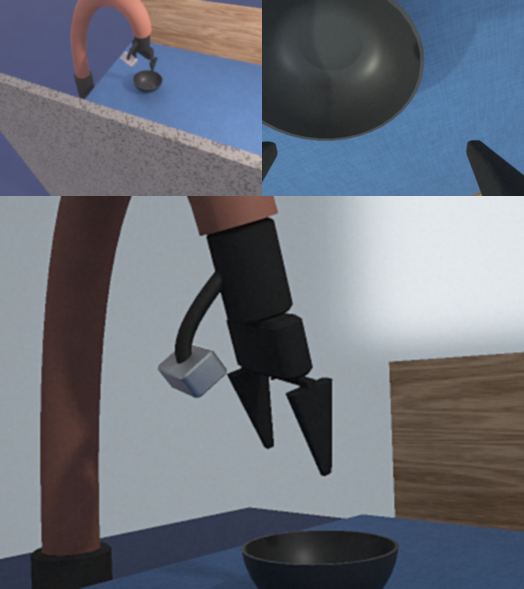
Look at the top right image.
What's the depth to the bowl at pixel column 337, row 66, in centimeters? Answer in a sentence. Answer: The bowl at pixel column 337, row 66 sits 22.5 cm from the camera.
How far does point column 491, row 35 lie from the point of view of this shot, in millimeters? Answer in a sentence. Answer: Measured from the camera, point column 491, row 35 is 241 mm away.
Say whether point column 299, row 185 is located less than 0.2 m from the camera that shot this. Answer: no
